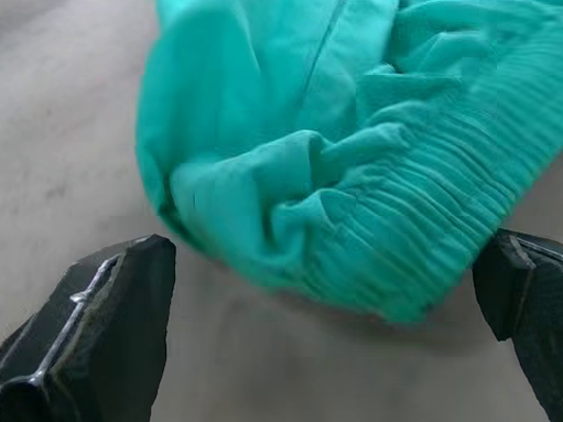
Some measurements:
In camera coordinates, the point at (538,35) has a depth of 10.6 centimeters.
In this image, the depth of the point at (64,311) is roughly 6.6 centimeters.
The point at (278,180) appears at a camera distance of 9.0 centimeters.
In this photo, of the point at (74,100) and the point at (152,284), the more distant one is the point at (74,100).
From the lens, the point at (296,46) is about 11.8 centimeters away.
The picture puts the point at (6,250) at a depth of 14.6 centimeters.
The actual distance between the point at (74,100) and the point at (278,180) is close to 14.3 centimeters.
